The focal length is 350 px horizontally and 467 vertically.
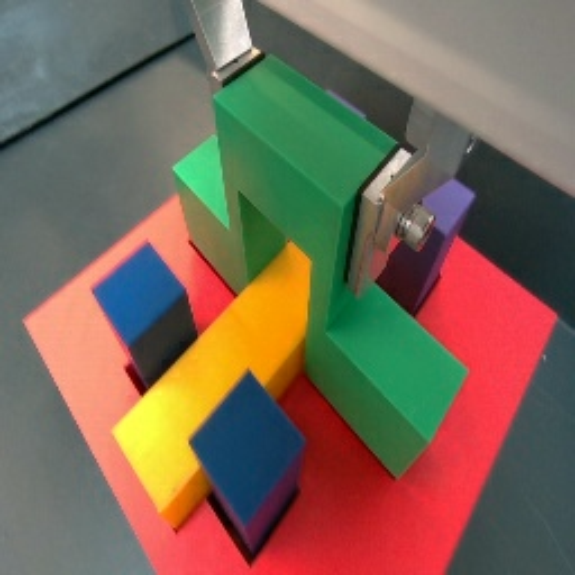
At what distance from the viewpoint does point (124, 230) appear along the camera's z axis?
0.309 meters

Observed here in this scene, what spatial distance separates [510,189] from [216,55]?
239mm

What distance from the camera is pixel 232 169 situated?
0.144 metres

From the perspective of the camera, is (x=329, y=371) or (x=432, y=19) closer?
(x=432, y=19)

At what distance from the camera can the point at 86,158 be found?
349 millimetres

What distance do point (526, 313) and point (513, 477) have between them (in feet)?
0.263

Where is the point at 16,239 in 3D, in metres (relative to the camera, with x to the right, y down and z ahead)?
(-0.231, -0.031, 0.303)

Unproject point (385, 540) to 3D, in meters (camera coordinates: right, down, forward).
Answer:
(0.048, 0.087, 0.159)

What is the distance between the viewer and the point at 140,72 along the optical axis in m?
0.416

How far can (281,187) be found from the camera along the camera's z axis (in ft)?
0.401

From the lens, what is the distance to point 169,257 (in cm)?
22.8

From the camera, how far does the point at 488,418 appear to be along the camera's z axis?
18.4cm

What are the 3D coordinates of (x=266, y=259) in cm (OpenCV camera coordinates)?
(-0.8, -1.1, 19.1)

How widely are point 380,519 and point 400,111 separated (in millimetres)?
286

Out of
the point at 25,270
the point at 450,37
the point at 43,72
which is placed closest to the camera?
the point at 450,37

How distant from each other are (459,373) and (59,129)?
1.354ft

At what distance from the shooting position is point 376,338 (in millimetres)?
147

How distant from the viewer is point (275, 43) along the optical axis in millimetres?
416

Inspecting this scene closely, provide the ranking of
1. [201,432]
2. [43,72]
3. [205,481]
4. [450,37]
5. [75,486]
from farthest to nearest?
[43,72], [75,486], [205,481], [201,432], [450,37]

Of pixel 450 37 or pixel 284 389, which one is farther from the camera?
pixel 284 389

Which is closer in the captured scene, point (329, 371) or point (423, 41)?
point (423, 41)

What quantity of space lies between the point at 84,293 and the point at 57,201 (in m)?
0.152

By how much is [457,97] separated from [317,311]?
0.088m
